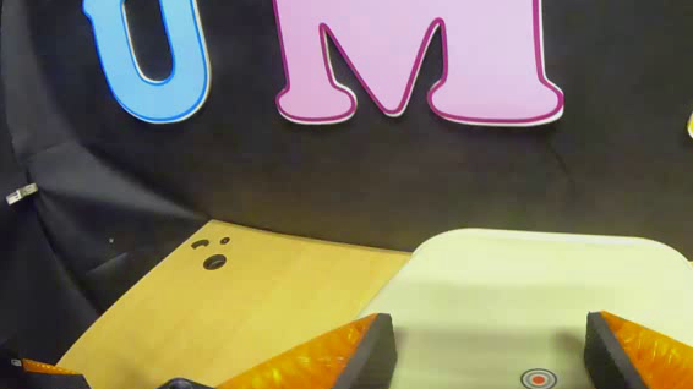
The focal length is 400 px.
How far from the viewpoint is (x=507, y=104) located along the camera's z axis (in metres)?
0.373

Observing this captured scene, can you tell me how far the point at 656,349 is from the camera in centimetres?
8.9

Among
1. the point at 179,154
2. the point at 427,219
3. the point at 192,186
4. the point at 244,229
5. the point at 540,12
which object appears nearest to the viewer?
the point at 540,12

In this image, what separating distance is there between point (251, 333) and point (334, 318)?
5.91 inches

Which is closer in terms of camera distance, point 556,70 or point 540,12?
point 540,12

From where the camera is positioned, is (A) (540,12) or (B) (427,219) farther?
(B) (427,219)

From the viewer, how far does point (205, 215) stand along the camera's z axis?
0.907 metres

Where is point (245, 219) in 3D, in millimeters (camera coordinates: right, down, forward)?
(-219, 62, 821)

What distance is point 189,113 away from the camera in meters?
0.576

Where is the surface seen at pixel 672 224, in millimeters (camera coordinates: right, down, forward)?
(437, 61, 401)

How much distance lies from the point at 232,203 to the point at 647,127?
725mm

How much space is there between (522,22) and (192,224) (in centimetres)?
87.0

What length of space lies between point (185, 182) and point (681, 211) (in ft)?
2.878

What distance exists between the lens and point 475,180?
18.66 inches

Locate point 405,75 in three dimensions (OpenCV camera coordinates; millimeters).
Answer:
(59, -144, 400)

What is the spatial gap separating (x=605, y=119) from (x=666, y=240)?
0.272m

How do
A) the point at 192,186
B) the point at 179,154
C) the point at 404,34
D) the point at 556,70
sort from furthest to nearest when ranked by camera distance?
the point at 192,186, the point at 179,154, the point at 404,34, the point at 556,70

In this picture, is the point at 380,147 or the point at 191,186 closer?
the point at 380,147

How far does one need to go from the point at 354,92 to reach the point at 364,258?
0.381m

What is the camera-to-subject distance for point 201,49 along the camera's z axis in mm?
489

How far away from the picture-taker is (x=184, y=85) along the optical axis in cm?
53.8

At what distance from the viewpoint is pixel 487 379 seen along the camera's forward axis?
0.141 meters

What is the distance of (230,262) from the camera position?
0.789m
